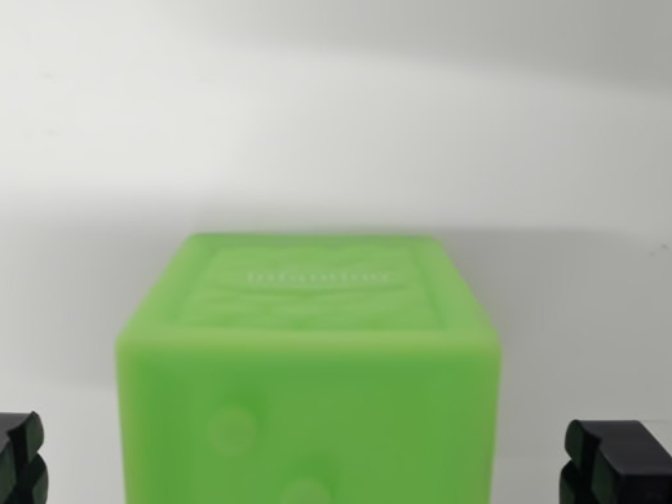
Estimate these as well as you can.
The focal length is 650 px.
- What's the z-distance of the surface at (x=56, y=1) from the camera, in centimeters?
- 12.7 centimeters
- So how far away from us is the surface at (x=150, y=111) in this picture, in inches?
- 5.2 inches
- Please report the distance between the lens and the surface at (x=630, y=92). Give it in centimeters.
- 13.6 centimeters
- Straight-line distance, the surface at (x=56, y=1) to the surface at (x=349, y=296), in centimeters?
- 8.1 centimeters
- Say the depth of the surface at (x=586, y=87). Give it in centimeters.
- 13.5 centimeters
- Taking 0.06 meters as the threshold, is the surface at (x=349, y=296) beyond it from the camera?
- Yes
